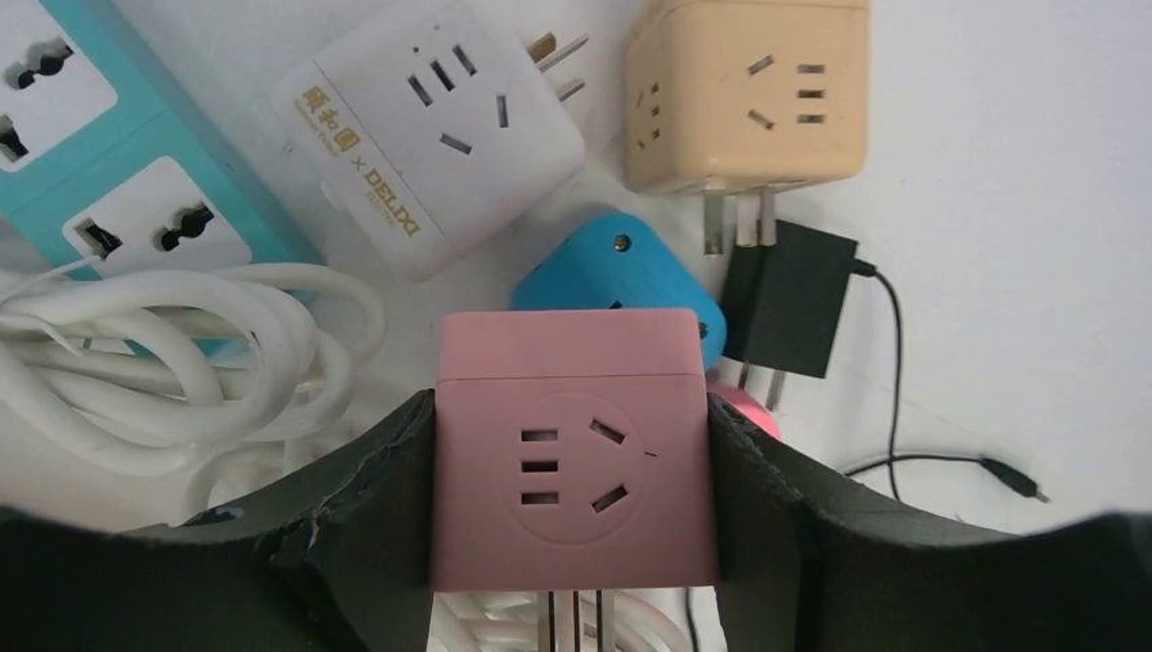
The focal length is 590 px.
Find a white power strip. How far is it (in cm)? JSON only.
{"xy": [421, 112], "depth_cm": 14.7}
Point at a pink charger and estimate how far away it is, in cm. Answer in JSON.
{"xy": [573, 476], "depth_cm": 11.3}
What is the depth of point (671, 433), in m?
0.115
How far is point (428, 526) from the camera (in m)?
0.120
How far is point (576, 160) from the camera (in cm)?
15.8
